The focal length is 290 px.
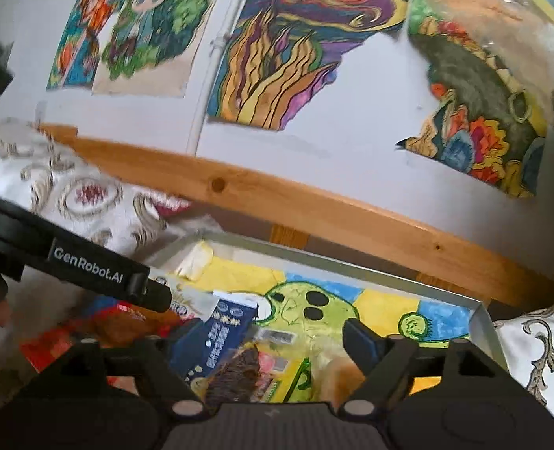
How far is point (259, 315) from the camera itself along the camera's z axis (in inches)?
10.58

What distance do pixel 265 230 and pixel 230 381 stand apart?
0.713 feet

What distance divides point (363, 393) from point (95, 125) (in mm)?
637

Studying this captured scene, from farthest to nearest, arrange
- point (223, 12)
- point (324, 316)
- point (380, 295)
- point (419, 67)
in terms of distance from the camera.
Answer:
point (223, 12) → point (419, 67) → point (380, 295) → point (324, 316)

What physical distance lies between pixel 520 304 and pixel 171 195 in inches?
19.77

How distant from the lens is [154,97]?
1.478 ft

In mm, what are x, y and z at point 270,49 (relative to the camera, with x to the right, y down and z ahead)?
(-9, -270, 389)

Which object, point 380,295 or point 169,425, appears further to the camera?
point 380,295

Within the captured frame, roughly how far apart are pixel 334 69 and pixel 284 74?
0.07m

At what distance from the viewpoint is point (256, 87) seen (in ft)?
1.33

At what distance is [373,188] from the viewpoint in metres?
0.38

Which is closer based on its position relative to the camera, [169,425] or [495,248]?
[169,425]

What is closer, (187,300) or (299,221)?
(187,300)

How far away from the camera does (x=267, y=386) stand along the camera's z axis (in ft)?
0.56

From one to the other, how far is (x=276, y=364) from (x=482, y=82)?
45.0cm

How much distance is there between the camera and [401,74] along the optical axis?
34.8 cm

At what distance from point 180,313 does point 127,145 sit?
0.31 metres

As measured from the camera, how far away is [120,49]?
45.5 cm

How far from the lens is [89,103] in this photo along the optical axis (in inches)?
19.39

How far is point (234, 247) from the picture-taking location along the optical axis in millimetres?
346

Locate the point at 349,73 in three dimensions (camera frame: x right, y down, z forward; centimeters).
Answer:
(10.2, -21.7, 36.8)

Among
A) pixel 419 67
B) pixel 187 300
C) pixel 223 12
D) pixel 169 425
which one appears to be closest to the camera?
pixel 169 425

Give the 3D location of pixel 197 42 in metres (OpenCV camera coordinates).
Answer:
(-0.131, -0.313, 0.413)
